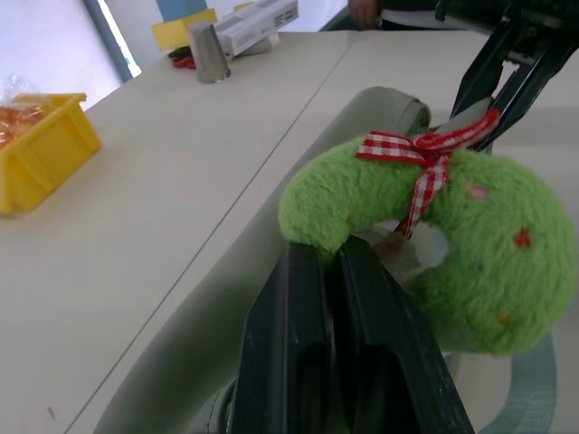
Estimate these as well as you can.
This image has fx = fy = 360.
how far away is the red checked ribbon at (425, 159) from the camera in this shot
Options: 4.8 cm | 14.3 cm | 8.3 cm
8.3 cm
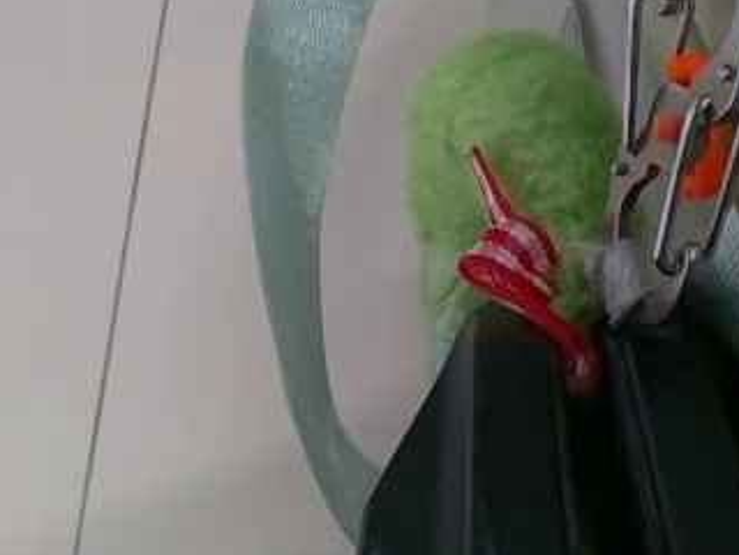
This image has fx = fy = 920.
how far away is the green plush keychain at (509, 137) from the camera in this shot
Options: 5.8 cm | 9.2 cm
9.2 cm
